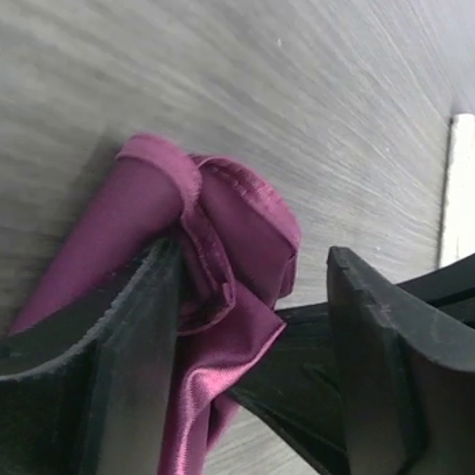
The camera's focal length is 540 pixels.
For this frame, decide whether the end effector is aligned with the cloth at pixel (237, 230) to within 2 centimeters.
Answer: Yes.
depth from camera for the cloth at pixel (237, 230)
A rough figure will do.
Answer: Approximately 14 centimeters.
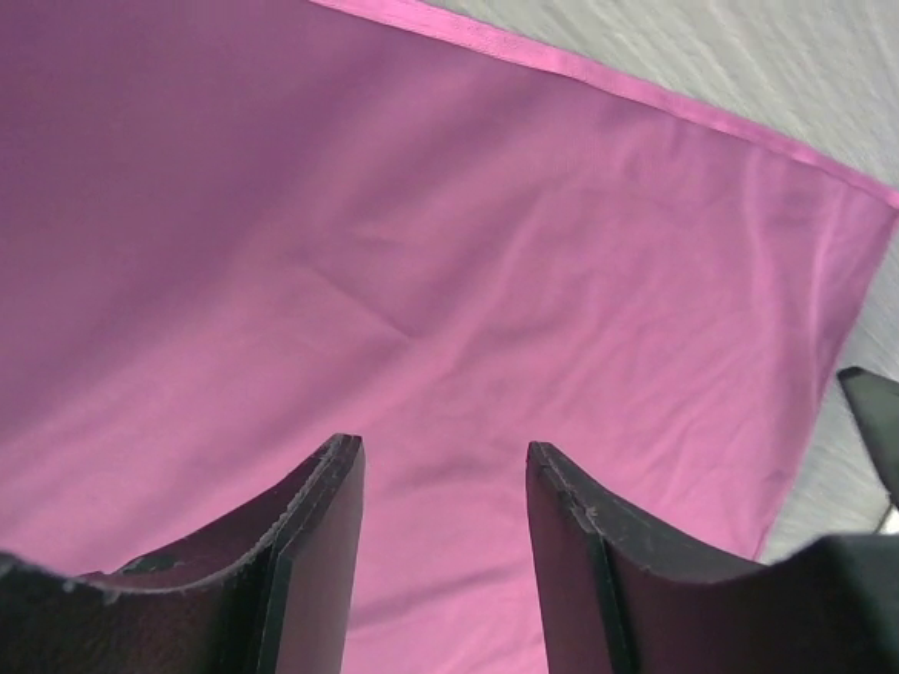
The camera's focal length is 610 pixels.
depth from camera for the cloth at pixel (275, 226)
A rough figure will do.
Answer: Approximately 18 centimeters.
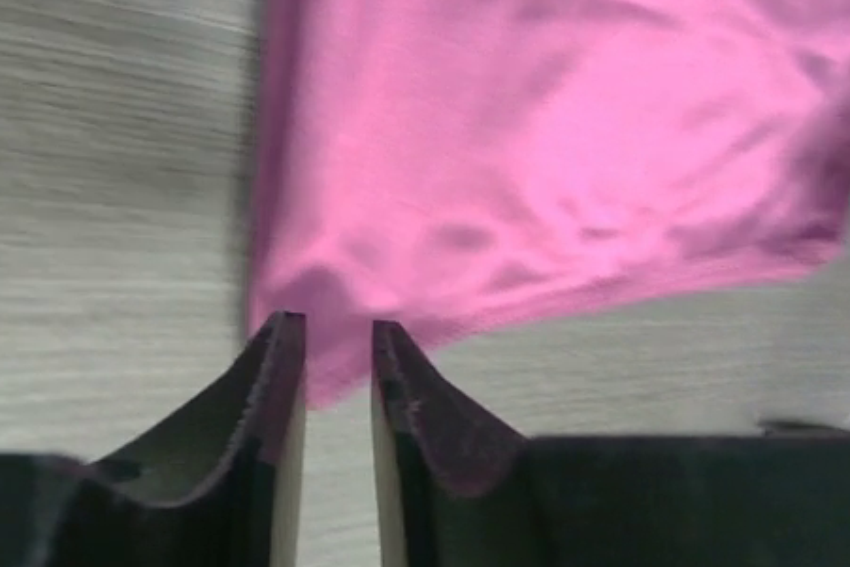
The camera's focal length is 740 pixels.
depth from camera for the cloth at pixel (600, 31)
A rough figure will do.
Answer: Approximately 19 centimeters.
